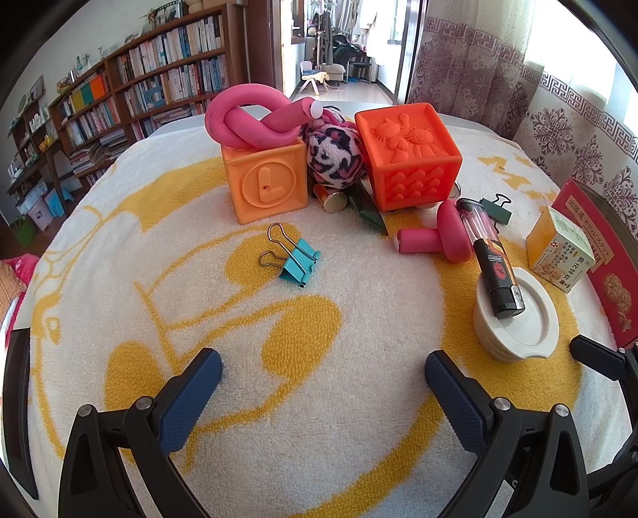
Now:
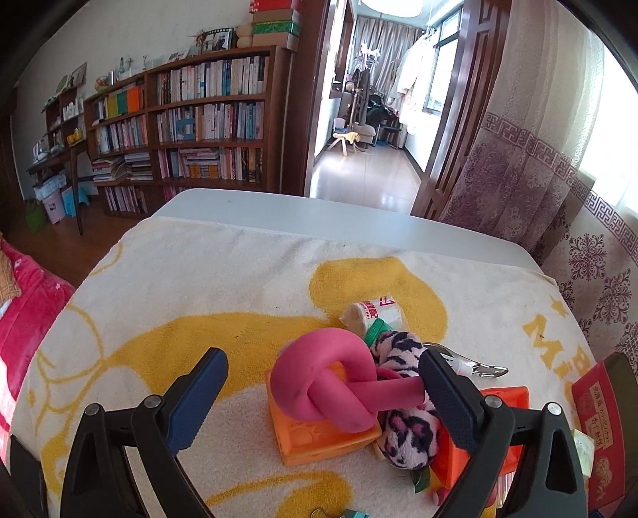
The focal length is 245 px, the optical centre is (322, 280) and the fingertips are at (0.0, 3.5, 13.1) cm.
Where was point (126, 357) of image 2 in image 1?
[120, 209]
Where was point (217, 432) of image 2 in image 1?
[186, 218]
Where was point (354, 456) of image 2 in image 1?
[302, 211]
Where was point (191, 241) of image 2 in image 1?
[173, 142]
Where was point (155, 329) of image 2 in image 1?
[145, 186]
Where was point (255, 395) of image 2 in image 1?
[220, 190]
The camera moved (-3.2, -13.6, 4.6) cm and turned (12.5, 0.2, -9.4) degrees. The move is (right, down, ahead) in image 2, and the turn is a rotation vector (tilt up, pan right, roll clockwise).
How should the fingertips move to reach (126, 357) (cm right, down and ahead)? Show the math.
In image 1: (120, 209)
Lens distortion: too large to triangulate
Depth by eye ≈ 15.7 cm
Right of the camera ≈ -17.3 cm
Down from the camera ≈ 6.8 cm
From the fingertips = (right, down, depth) - fingertips = (-17.3, 6.8, 15.7) - (0.0, 3.5, 13.1) = (-17.3, 3.3, 2.6) cm
Between the fingers? no
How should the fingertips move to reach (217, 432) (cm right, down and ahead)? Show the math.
In image 1: (186, 218)
Lens distortion: too large to triangulate
Depth by eye ≈ 13.6 cm
Right of the camera ≈ -7.4 cm
Down from the camera ≈ 10.6 cm
From the fingertips = (right, down, depth) - fingertips = (-7.4, 10.6, 13.6) - (0.0, 3.5, 13.1) = (-7.4, 7.1, 0.5) cm
Between the fingers? no
